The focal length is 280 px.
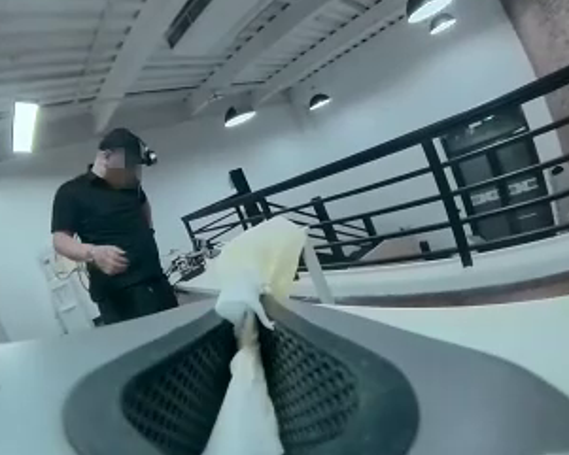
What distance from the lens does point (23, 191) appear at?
8.453 feet

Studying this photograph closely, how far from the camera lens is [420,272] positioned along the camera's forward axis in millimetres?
1732

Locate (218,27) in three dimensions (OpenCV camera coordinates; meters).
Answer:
(-0.615, -1.891, 2.239)

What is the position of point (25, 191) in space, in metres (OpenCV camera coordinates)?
(-3.009, -0.265, 2.588)

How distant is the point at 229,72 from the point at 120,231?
323.5 cm

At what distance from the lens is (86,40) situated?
185.5 centimetres

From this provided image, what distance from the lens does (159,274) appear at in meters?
1.227

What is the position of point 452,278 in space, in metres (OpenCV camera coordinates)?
(0.925, 0.310, 1.521)

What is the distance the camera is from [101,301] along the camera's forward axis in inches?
41.51

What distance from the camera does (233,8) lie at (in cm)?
203.0

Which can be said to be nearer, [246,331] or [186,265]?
[246,331]

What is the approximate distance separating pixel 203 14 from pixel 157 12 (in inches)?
16.05

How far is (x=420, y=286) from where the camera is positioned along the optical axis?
1608 mm

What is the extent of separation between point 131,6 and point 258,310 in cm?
278.4

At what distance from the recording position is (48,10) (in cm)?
131.6

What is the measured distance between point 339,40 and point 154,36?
2.987 metres

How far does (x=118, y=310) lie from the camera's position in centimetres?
108.2

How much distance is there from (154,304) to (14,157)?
308.0 centimetres

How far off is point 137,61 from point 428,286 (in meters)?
2.951
